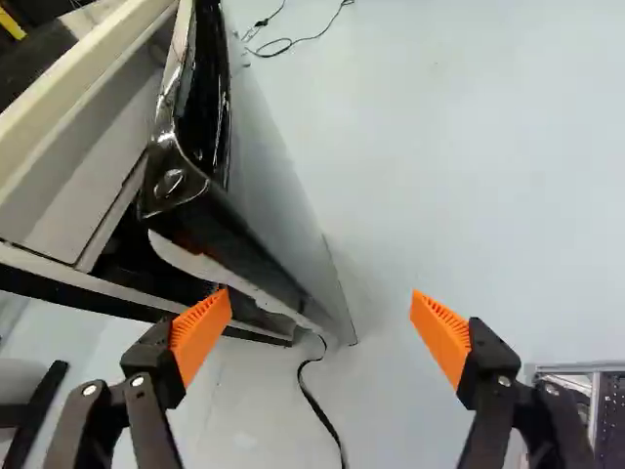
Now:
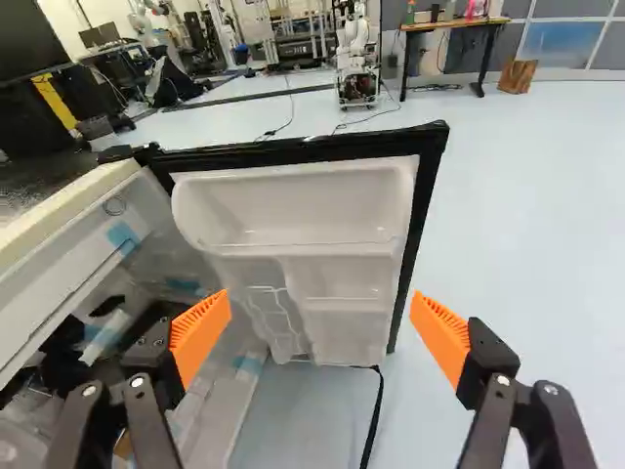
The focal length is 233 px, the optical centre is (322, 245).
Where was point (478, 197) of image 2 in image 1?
[518, 69]
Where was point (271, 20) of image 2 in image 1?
out of view
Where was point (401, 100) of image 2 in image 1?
out of view
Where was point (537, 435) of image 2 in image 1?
on the gripper
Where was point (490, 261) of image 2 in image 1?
[531, 136]
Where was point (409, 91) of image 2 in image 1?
out of view
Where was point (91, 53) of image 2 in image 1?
out of view
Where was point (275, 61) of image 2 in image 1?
out of view
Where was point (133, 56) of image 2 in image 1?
out of view
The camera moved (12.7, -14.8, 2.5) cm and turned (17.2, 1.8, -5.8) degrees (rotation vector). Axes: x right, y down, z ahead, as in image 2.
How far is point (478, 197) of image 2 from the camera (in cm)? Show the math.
Same point in image 1: (518, 69)
Lens distortion: too large to triangulate
Depth by eye ≈ 149.6 cm
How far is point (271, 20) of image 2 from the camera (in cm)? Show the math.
Same point in image 1: out of view, so can't triangulate
Depth by eye ≈ 545.8 cm
